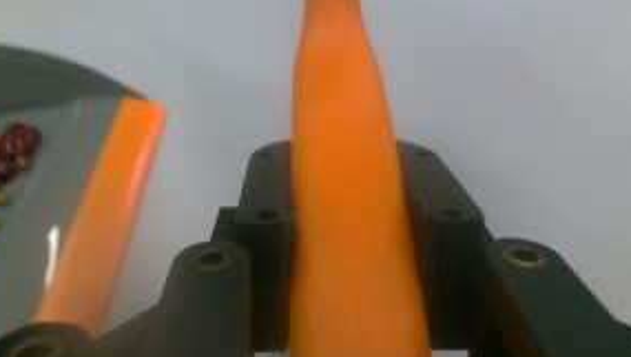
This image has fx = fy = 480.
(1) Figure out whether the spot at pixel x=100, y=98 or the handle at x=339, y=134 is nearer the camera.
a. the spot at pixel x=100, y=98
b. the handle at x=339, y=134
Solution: b
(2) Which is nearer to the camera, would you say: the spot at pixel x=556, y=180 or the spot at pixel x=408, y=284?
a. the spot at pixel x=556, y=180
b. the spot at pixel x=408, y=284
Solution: b
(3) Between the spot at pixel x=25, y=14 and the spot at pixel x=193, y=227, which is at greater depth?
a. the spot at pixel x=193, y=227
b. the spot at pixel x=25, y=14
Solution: b
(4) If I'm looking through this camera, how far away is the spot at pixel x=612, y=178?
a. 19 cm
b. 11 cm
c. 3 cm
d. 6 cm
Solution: a
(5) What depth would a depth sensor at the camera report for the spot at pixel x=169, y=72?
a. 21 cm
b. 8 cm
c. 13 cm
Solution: a
